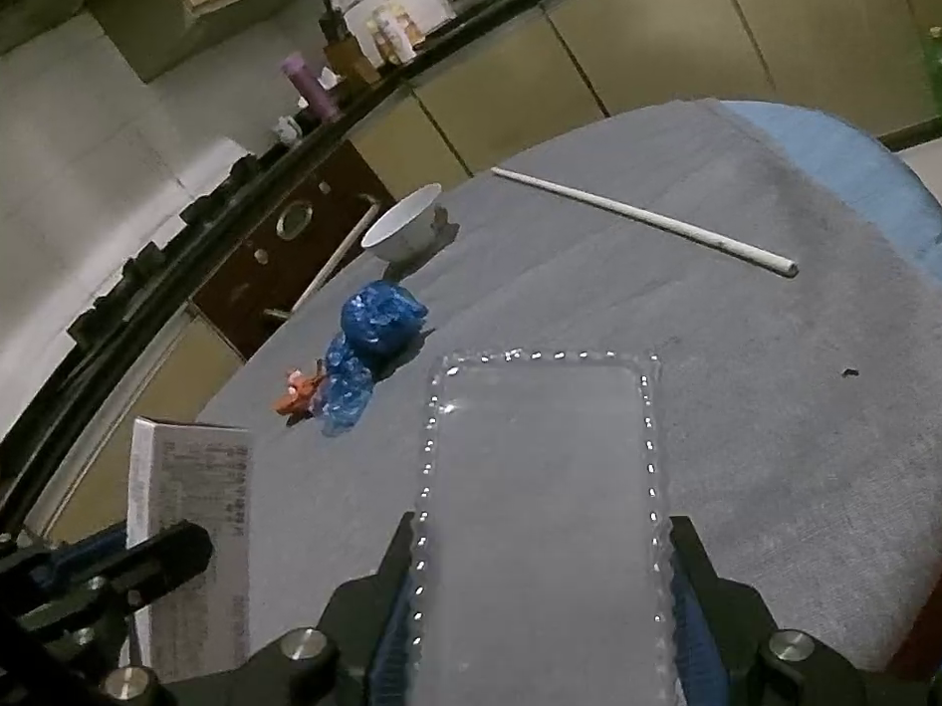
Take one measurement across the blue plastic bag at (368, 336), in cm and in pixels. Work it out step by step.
True size ~ 14.1 cm
Opposite edges: (315, 413), (403, 288)
Size in the image = sqrt((403 - 315)**2 + (413 - 288)**2) = 153 px
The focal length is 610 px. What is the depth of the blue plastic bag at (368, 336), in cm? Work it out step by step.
Depth = focal length * true size / size in the image = 610 * 14.1 / 153 = 56.2 cm
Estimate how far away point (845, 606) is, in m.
0.190
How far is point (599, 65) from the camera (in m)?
1.391
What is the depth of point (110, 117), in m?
1.257
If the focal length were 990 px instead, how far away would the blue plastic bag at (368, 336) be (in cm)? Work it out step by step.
Depth = focal length * true size / size in the image = 990 * 14.1 / 153 = 91.2 cm
